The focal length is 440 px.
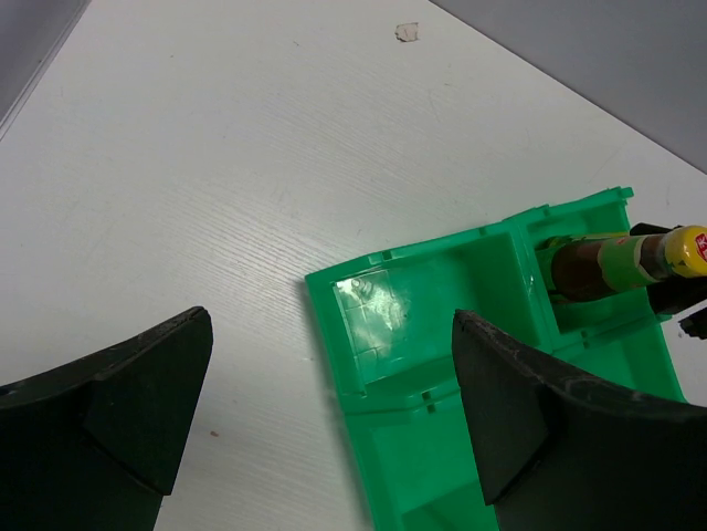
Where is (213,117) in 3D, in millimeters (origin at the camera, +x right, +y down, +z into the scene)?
(-119, -138, 392)

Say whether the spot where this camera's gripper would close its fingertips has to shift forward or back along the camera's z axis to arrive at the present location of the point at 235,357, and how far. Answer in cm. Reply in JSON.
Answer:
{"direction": "forward", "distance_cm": 22.1}

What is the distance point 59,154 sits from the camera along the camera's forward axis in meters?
0.355

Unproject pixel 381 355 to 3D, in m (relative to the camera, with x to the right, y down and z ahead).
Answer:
(0.034, 0.079, 0.401)

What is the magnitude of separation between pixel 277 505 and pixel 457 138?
0.392 metres

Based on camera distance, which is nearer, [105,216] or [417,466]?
[105,216]

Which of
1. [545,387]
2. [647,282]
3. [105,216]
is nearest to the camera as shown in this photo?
[545,387]

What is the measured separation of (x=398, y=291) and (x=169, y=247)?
209mm

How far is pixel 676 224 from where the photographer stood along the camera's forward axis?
527 mm

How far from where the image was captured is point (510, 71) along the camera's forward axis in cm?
48.8

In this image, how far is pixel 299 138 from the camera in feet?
1.351

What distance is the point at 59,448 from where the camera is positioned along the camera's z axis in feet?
0.236

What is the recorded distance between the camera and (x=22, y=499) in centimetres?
6.7

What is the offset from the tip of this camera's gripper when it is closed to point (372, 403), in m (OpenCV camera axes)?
(0.027, 0.088, 0.191)

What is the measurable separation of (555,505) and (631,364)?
0.489 m

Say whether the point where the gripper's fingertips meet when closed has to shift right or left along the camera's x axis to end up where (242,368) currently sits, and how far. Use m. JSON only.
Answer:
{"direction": "left", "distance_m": 0.083}

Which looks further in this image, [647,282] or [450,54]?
[450,54]

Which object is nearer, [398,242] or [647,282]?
[647,282]

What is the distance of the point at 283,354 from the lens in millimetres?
381

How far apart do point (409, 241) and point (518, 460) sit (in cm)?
34.4

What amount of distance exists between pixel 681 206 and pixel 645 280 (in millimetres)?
322

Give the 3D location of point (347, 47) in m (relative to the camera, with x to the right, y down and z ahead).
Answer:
(0.002, -0.226, 0.438)

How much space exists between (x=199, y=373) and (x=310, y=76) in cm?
36.2

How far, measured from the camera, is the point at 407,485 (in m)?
0.390

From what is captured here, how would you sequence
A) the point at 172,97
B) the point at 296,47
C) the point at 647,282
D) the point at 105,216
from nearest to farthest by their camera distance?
the point at 647,282
the point at 105,216
the point at 172,97
the point at 296,47

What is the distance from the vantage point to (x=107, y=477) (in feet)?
0.282

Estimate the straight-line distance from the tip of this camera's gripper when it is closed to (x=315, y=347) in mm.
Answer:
247
